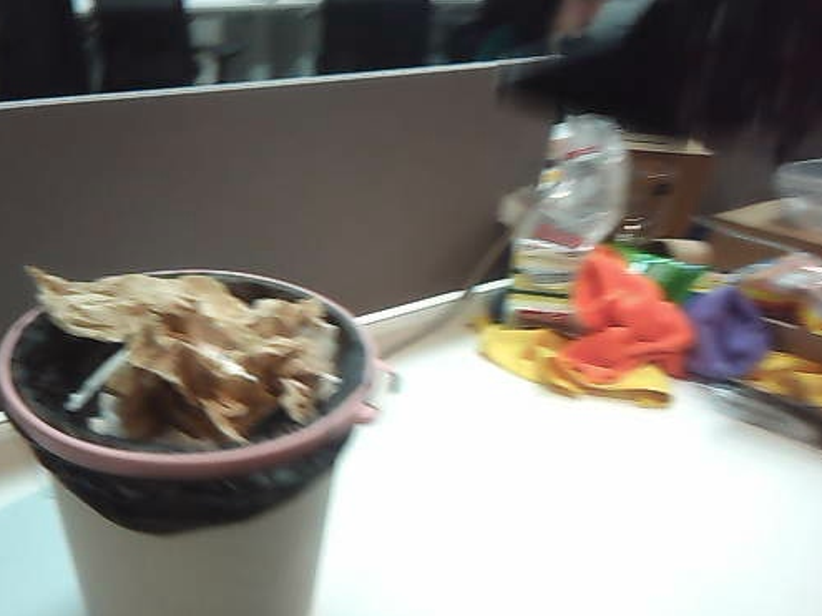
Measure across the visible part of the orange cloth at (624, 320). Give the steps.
True span ≈ 16.1 cm
Endpoints: (577, 310), (692, 336)
Span in the image = √((692 - 577)² + (336 - 310)²) = 118 px
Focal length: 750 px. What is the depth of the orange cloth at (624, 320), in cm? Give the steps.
Distance from the camera = focal length · true span / span in the image = 750 · 16.1 / 118 = 102.3 cm
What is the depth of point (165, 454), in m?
0.422
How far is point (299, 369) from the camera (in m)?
0.487
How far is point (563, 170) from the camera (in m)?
1.086
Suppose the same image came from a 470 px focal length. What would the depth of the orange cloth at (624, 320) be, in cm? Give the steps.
Distance from the camera = focal length · true span / span in the image = 470 · 16.1 / 118 = 64.1 cm
